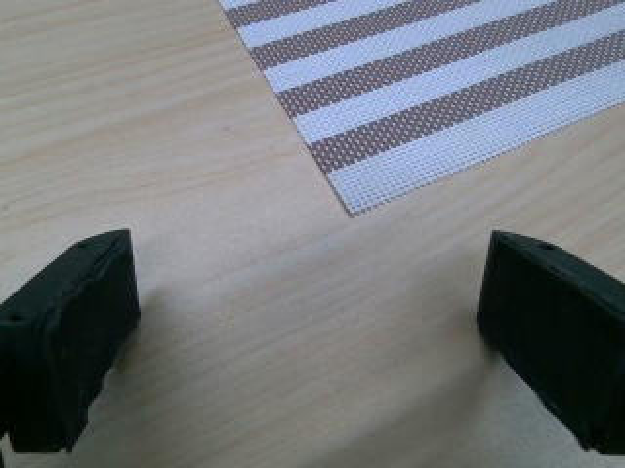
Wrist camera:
Is the placemat at (x=463, y=88) less than 34 cm out from the lens? Answer yes or no.

yes

Is the point at (x=338, y=73) less than 30 cm out from the lens? Answer yes or no.

yes

Is the point at (x=43, y=297) less than 12 cm out from the lens? Answer yes or no.

yes

Is the point at (x=106, y=270) less than 20 cm out from the lens? Answer yes or no.

yes

Is the point at (x=297, y=153) less than 23 cm out from the lens? Answer yes or no.

yes

Is the point at (x=553, y=145) less than 7 cm out from the lens? Answer yes or no.

no

